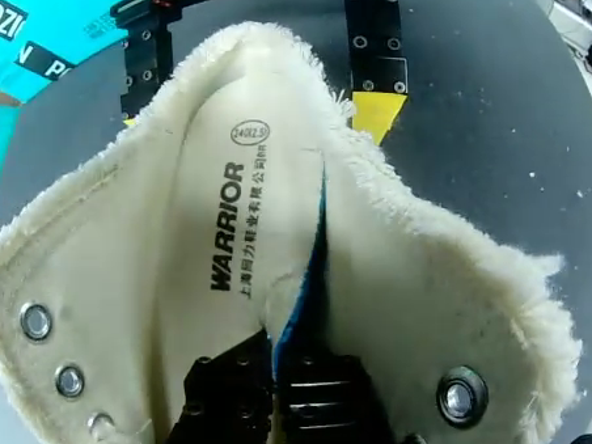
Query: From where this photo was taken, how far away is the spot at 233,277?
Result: 9.9 cm.
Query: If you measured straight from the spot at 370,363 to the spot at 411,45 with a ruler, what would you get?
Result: 16.6 cm.
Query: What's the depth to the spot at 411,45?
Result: 13.1 cm.
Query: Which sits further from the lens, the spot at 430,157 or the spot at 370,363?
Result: The spot at 430,157.
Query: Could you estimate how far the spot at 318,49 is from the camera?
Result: 13.8 cm.
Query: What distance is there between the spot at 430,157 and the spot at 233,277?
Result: 10.3 cm.
